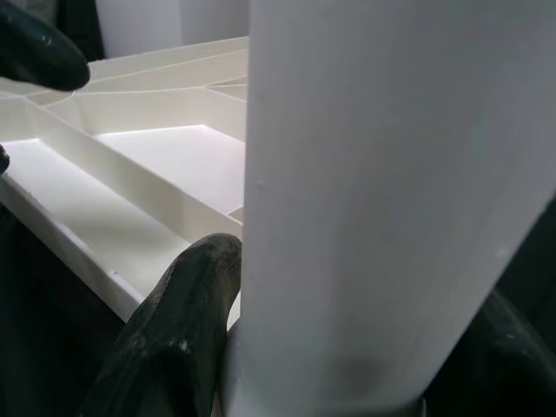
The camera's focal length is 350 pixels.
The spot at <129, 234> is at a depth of 20.8 cm.
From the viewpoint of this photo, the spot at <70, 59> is 11.4 cm away.
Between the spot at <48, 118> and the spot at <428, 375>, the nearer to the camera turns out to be the spot at <428, 375>.
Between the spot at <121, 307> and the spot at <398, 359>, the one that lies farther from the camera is the spot at <121, 307>.
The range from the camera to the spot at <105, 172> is 25.2 cm.
